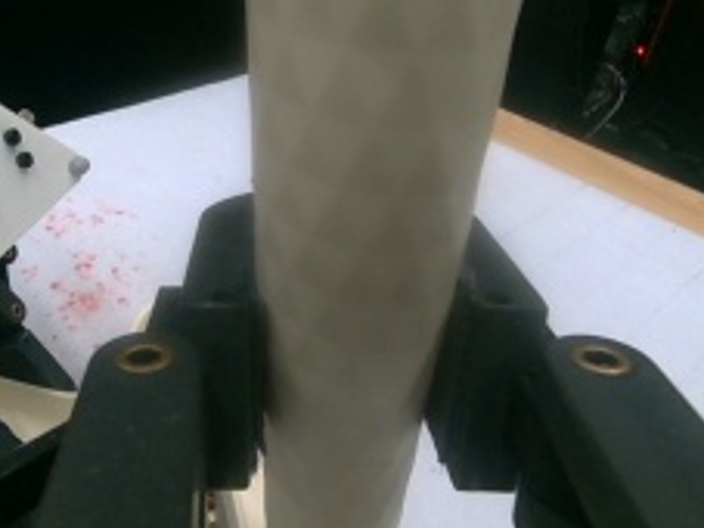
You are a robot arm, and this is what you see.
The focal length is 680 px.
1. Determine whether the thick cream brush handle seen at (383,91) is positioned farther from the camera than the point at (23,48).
no
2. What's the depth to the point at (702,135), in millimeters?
Roughly 1802 millimeters.
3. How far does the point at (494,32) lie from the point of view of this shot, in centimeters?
It's about 6.0 centimeters away.
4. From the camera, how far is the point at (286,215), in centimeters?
7.0 centimeters.
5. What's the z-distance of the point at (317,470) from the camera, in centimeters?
Looks like 9.0 centimeters.
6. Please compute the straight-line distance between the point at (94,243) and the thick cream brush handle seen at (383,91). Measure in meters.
approx 0.328 meters
